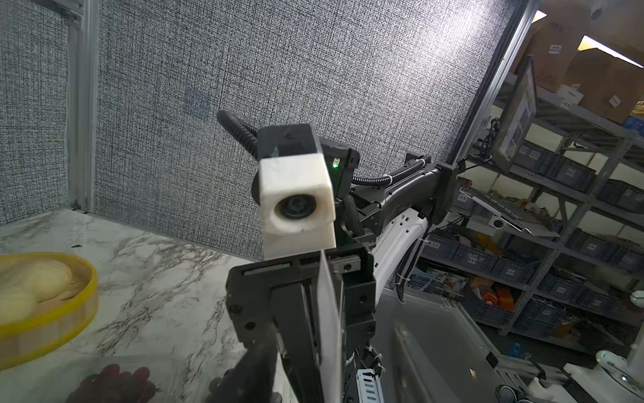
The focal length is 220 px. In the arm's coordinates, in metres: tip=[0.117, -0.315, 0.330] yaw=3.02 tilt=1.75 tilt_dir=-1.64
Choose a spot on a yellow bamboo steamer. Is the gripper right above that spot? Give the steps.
Yellow bamboo steamer: pixel (65, 312)
Where the gripper would land: (321, 354)
Offset right in the image: about -0.308 m
Offset up in the image: about 0.189 m
Image right, in the arm's axes = (cos(yaw), sin(yaw)) = (cos(3.02), sin(3.02)) = (-0.993, 0.121)
Image up, in the arm's axes = (-sin(yaw), cos(yaw)) = (-0.121, -0.993)
Move = offset right * image right + offset up * image up = -0.308 * (-0.993, 0.121) + 0.189 * (-0.121, -0.993) = (0.283, -0.225) m
New position = tip + move = (0.117, -0.315) + (0.283, -0.225) = (0.400, -0.540) m
Length of the move = sqrt(0.283^2 + (-0.225)^2) = 0.362 m
Lined up (within 0.02 m)? 0.362 >= 0.02, so no
